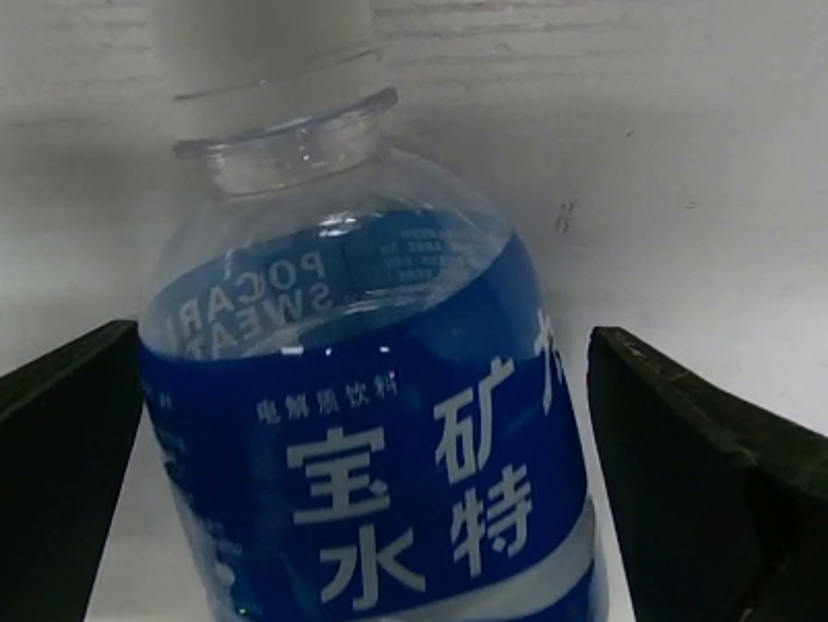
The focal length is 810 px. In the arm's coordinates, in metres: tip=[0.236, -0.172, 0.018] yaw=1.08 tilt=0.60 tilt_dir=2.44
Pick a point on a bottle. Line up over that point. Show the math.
Bottle: pixel (358, 399)
Where the gripper would land: (361, 343)
Error right in the image ≈ -0.004 m
Error up in the image ≈ 0.015 m (measured in the arm's xy plane; from this camera angle, the point appears below the landing spot)
Image right, in the arm's axes = (cos(yaw), sin(yaw)) = (cos(1.08), sin(1.08)) = (0.471, 0.882)
Image up, in the arm's axes = (-sin(yaw), cos(yaw)) = (-0.882, 0.471)
Move = error right * image right + error up * image up = -0.004 * (0.471, 0.882) + 0.015 * (-0.882, 0.471) = (-0.015, 0.004) m
Goal = tip + move = (0.236, -0.172) + (-0.015, 0.004) = (0.221, -0.168) m
Distance to move = sqrt((-0.015)^2 + 0.004^2) = 0.016 m
Already lined up (within 0.02 m)? 0.016 < 0.02, so yes
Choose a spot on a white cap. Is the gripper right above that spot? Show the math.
White cap: pixel (267, 32)
Where the gripper would land: (361, 343)
Error right in the image ≈ -0.015 m
Error up in the image ≈ 0.056 m
Image right, in the arm's axes = (cos(yaw), sin(yaw)) = (cos(1.08), sin(1.08)) = (0.471, 0.882)
Image up, in the arm's axes = (-sin(yaw), cos(yaw)) = (-0.882, 0.471)
Move = error right * image right + error up * image up = -0.015 * (0.471, 0.882) + 0.056 * (-0.882, 0.471) = (-0.056, 0.013) m
Goal = tip + move = (0.236, -0.172) + (-0.056, 0.013) = (0.180, -0.159) m
Distance to move = sqrt((-0.056)^2 + 0.013^2) = 0.057 m
Lined up (within 0.02 m)? 0.057 >= 0.02, so no
